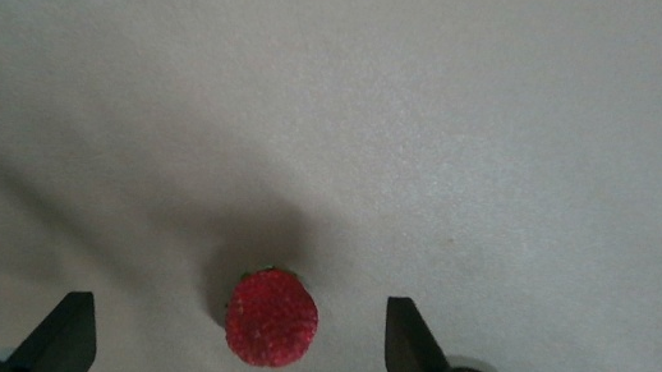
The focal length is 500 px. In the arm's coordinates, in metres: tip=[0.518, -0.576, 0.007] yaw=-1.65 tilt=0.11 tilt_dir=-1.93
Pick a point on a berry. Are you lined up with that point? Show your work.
Berry: at (271, 317)
Going straight down, the gripper lands at: (241, 324)
Offset right in the picture ≈ 0.008 m
Offset up in the picture ≈ 0.008 m
Picture right, in the arm's axes = (cos(yaw), sin(yaw)) = (cos(-1.65), sin(-1.65)) = (-0.079, -0.997)
Picture up, in the arm's axes = (-sin(yaw), cos(yaw)) = (0.997, -0.079)
Move = offset right * picture right + offset up * picture up = 0.008 * (-0.079, -0.997) + 0.008 * (0.997, -0.079) = (0.007, -0.009) m
Goal = tip + move = (0.518, -0.576) + (0.007, -0.009) = (0.525, -0.585) m
Length of the move = sqrt(0.007^2 + (-0.009)^2) = 0.011 m
Lined up (within 0.02 m)? 0.011 < 0.02, so yes
